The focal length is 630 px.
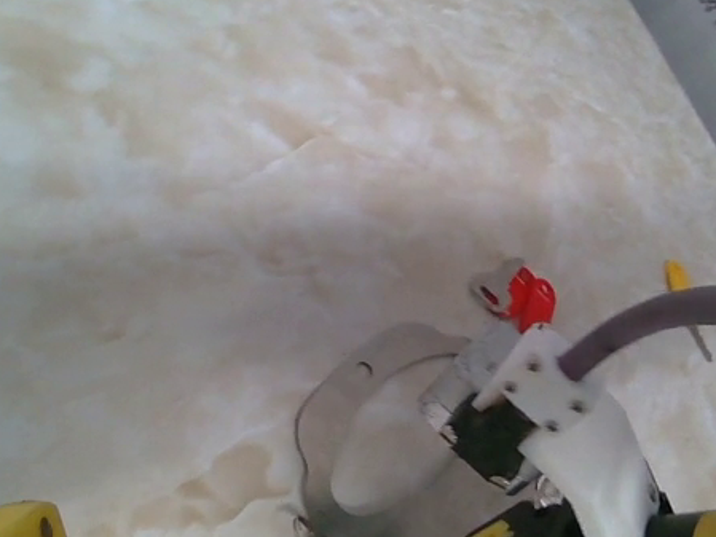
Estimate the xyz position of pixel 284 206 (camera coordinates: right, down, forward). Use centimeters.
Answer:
(-3.8, -3.2, 32.8)

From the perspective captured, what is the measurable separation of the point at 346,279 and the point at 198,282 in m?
0.078

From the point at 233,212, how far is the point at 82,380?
0.359 ft

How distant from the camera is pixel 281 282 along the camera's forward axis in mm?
306

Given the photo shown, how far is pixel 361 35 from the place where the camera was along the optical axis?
43.0cm

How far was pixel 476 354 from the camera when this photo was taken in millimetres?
175

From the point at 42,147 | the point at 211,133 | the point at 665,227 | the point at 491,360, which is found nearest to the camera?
the point at 491,360

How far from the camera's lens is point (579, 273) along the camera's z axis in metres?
0.425

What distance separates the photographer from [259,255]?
0.307 m

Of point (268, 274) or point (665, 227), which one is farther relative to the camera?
point (665, 227)

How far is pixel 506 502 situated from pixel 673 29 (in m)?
0.659

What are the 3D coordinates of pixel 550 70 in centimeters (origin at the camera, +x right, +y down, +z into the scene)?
(16.4, -16.7, 53.8)

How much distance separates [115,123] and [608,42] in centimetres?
50.8

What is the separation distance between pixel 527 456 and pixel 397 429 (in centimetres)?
13.7

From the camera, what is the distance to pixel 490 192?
419 mm

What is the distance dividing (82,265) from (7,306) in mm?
33

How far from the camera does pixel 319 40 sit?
0.406 meters

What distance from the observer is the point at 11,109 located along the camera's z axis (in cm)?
28.1

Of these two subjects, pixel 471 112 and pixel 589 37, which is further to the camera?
pixel 589 37

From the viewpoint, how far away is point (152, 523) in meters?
0.227

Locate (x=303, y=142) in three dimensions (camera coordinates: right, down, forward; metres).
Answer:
(-0.030, -0.070, 0.357)

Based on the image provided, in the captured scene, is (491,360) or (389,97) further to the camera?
(389,97)

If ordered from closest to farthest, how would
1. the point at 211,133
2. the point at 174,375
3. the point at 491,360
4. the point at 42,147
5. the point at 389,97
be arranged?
the point at 491,360, the point at 174,375, the point at 42,147, the point at 211,133, the point at 389,97
